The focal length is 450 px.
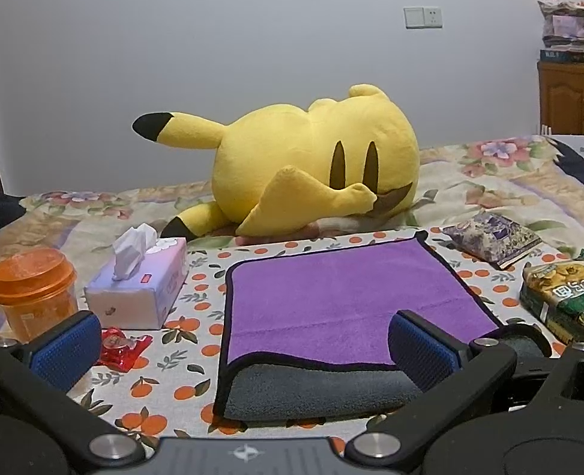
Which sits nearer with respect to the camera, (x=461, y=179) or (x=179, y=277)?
(x=179, y=277)

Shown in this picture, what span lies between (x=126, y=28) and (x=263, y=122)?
1.21 meters

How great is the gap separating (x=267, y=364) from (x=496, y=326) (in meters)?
0.25

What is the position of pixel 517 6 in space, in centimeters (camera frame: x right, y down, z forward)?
(106.2, -101.9, 165.7)

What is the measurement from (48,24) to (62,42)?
0.356 ft

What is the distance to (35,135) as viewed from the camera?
1.70 meters

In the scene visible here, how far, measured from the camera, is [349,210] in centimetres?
73.5

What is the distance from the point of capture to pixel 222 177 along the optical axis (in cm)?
76.2

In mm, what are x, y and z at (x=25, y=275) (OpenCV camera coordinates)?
(-223, 35, 328)

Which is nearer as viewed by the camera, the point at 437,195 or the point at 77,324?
the point at 77,324

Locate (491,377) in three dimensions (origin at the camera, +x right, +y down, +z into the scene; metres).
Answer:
(0.042, 0.029, 0.083)

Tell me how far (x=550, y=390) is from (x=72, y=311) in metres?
0.38

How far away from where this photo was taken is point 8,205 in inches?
33.62

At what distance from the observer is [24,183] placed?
1.78m

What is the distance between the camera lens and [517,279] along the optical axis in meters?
0.52

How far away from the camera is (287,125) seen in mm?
768

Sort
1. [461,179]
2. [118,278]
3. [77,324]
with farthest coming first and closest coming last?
1. [461,179]
2. [118,278]
3. [77,324]

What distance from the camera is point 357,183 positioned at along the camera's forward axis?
738 mm

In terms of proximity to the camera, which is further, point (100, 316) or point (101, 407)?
point (100, 316)

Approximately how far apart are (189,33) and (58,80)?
0.61 metres

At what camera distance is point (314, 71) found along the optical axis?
5.657ft

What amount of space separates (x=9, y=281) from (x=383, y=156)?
24.03 inches

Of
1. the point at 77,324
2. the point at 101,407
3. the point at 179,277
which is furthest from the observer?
the point at 179,277
